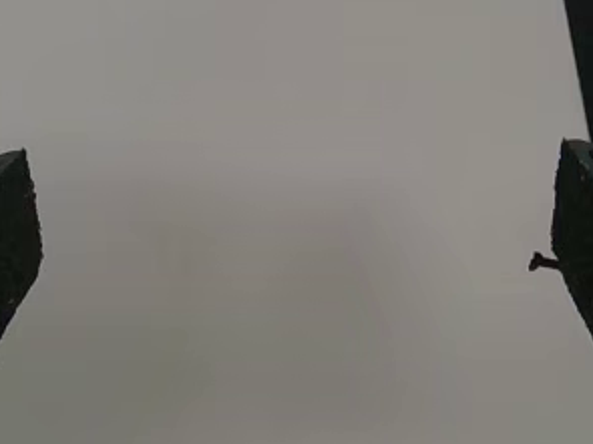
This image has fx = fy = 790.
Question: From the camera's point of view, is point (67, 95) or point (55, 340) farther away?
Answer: Point (67, 95).

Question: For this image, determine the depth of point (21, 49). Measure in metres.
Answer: 0.388 m.

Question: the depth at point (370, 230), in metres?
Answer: 0.319 m.

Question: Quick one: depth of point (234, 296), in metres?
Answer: 0.306 m.

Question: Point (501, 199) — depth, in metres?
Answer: 0.323 m.

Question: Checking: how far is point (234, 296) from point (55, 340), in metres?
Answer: 0.067 m.

